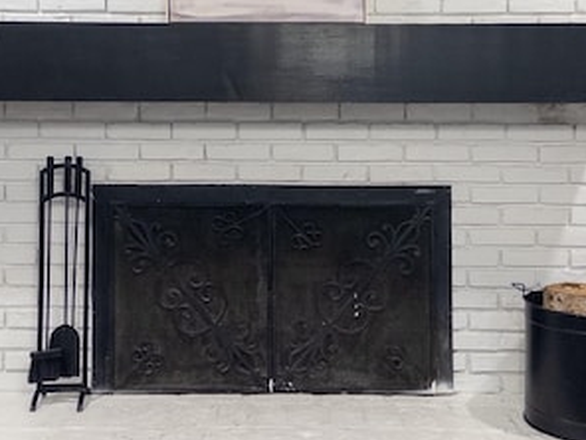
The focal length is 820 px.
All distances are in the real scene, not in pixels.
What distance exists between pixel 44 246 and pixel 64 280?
0.43ft

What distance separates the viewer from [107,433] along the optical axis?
246 cm

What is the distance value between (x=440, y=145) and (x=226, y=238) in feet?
2.57

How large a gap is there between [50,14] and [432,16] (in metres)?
1.27

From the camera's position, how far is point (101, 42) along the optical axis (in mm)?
2495

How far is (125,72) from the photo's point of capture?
2.51m

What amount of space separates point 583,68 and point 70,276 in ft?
5.90

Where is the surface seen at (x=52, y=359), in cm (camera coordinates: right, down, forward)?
(-78, 45, 269)

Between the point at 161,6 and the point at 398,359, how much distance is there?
1415 mm

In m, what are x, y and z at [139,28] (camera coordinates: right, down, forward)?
(-0.48, -0.60, 2.50)

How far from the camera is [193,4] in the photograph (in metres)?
2.63

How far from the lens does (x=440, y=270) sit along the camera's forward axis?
2778 millimetres

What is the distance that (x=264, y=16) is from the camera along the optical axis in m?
2.64

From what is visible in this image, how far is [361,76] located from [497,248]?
2.52 feet

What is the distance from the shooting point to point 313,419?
8.43ft

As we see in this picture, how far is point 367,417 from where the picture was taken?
2.59m

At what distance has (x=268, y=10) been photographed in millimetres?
2640

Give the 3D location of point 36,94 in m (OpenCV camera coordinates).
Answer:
(-0.80, -0.39, 2.51)
